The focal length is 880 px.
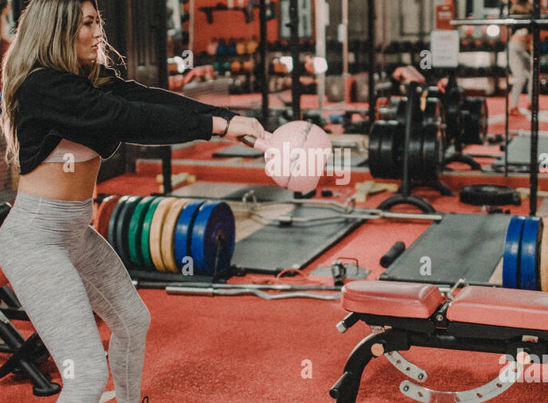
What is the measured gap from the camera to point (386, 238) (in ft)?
20.1

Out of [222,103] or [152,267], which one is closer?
[152,267]

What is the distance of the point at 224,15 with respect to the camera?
1513cm

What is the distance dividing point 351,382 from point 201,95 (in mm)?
7466

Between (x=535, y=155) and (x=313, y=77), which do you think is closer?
(x=535, y=155)

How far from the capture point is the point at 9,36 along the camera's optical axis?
27.6 ft

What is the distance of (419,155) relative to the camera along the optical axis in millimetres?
6793

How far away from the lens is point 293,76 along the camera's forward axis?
6.48 meters

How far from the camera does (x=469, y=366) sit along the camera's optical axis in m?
3.84

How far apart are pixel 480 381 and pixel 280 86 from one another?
9.94 metres

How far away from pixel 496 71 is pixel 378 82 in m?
2.72

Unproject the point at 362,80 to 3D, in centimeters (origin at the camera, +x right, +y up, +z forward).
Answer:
(131, 179, 1294)

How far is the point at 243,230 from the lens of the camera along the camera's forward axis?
21.0ft

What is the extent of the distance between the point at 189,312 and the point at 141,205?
88 cm

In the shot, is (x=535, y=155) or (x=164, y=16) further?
(x=164, y=16)

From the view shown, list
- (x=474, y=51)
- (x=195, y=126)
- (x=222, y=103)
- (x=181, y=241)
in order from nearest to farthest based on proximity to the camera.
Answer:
(x=195, y=126) → (x=181, y=241) → (x=222, y=103) → (x=474, y=51)

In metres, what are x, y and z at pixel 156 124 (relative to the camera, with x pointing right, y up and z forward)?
(-0.33, 0.21, 2.46)

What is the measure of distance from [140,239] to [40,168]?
8.93ft

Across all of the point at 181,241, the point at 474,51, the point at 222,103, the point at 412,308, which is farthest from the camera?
the point at 474,51

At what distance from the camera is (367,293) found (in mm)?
3364

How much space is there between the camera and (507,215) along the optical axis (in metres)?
6.36

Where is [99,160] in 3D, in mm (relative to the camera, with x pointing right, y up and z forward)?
(-528, 124, 2690)

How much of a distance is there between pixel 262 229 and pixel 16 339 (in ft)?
8.89
